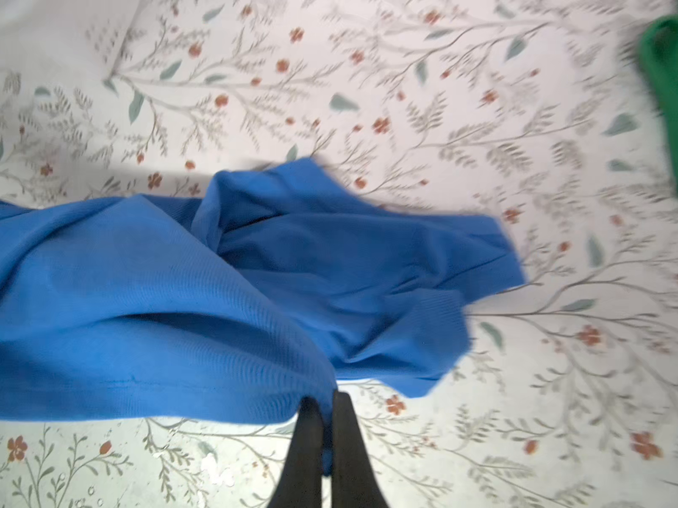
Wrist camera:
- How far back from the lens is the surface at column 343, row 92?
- About 0.293 m.
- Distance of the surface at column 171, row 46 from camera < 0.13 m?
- No.
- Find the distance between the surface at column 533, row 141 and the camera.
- About 0.272 m.
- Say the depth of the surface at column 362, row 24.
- About 0.308 m.
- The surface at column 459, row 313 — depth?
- About 0.228 m.
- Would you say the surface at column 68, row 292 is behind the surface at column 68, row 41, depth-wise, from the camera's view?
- No.
